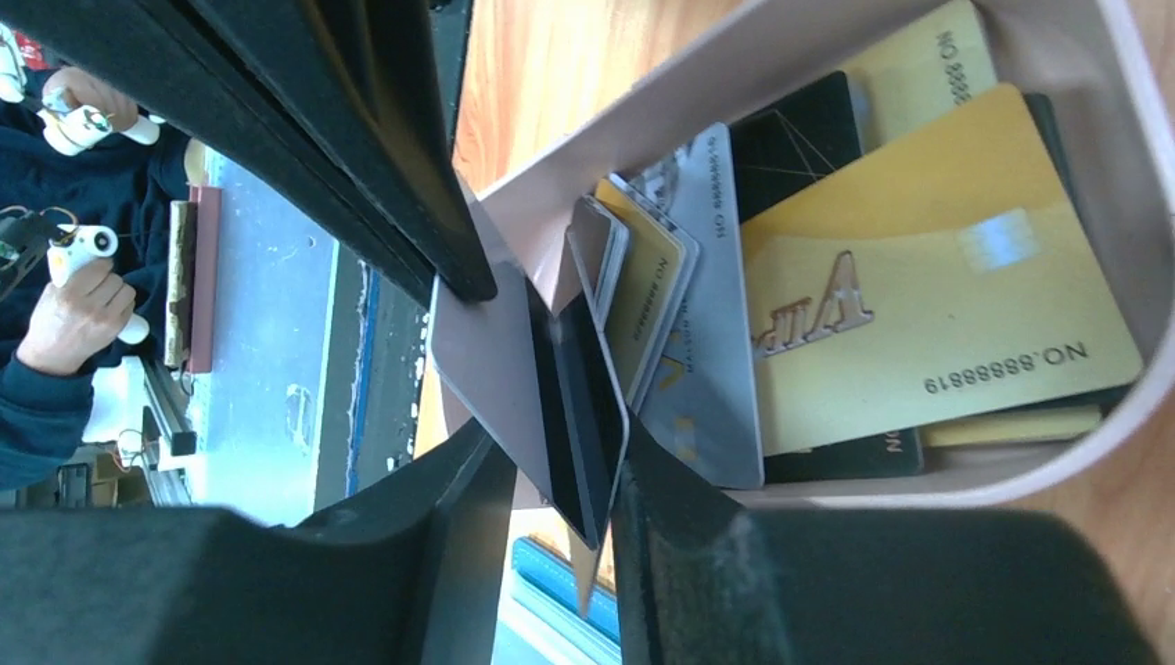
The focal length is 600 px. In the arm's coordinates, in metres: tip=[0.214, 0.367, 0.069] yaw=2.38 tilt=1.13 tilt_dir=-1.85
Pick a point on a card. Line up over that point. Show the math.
Card: at (935, 315)
Going straight down, the gripper lands at: (633, 403)
Gap right in the image ≈ 0.079 m
Gap up in the image ≈ 0.019 m
Image right, in the arm's axes = (cos(yaw), sin(yaw)) = (cos(2.38), sin(2.38)) = (-0.724, 0.690)
Image up, in the arm's axes = (-sin(yaw), cos(yaw)) = (-0.690, -0.724)
Move = gap right × image right + gap up × image up = 0.079 × (-0.724, 0.690) + 0.019 × (-0.690, -0.724) = (-0.070, 0.041) m
Target = tip + move = (0.214, 0.367) + (-0.070, 0.041) = (0.144, 0.408) m
Length of the move = √((-0.070)² + 0.041²) = 0.081 m
Already lined up (within 0.02 m)? 0.081 ≥ 0.02, so no
